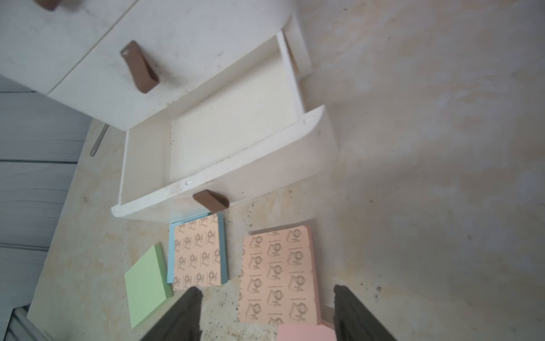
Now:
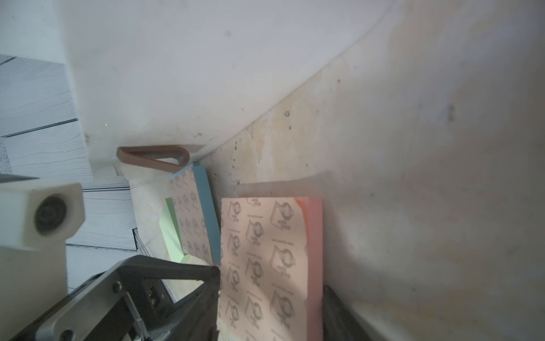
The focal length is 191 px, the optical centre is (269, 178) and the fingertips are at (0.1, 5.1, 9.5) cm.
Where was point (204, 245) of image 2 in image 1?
[212, 271]
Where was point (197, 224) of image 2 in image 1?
[208, 256]
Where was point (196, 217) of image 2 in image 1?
[208, 250]
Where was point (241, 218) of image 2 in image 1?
[262, 244]
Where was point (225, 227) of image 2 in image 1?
[247, 254]
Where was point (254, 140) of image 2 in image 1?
[268, 202]
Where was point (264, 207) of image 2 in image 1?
[281, 234]
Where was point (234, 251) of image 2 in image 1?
[256, 266]
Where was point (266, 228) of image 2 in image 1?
[284, 245]
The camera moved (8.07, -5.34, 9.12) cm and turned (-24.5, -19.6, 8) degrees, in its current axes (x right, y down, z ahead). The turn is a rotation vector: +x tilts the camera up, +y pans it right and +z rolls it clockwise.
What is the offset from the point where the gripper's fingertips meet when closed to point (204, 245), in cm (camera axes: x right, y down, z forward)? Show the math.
Same point in image 1: (212, 271)
Lens distortion: small
Corrected for the turn = (212, 271) rotated by (24.5, 19.6, -8) degrees = (288, 183)
Parallax in x = 288 − 204 = 84 px
Pixels from centre = 288 − 269 = 19 px
Depth = (focal length × move right − pixels from centre × move ahead) / parallax = (191 × 8.07 − 19 × 9.12) / 84 = (1541.37 − 173.28) / 84 = 1368.09 / 84 = 16.3 cm
Right of the camera ≈ -5.5 cm
Down from the camera ≈ 5.3 cm
From the fingertips = (right, down, depth) − fingertips = (-5.5, 5.3, 16.3) − (0.1, 5.1, 9.5) = (-5.6, 0.2, 6.8) cm
Is that point where the fingertips would close? no
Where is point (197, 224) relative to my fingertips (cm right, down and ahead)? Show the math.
Same point in image 1: (208, 256)
Lens distortion: small
Corrected for the turn = (208, 256) rotated by (24.5, 19.6, -8) degrees = (283, 171)
Parallax in x = 283 − 197 = 86 px
Pixels from centre = 283 − 269 = 14 px
Depth = (focal length × move right − pixels from centre × move ahead) / parallax = (191 × 8.07 − 14 × 9.12) / 86 = (1541.37 − 127.68) / 86 = 1413.69 / 86 = 16.4 cm
Right of the camera ≈ -6.1 cm
Down from the camera ≈ 3.6 cm
From the fingertips = (right, down, depth) − fingertips = (-6.1, 3.6, 16.4) − (0.1, 5.1, 9.5) = (-6.2, -1.5, 6.9) cm
Is that point where the fingertips would close? no
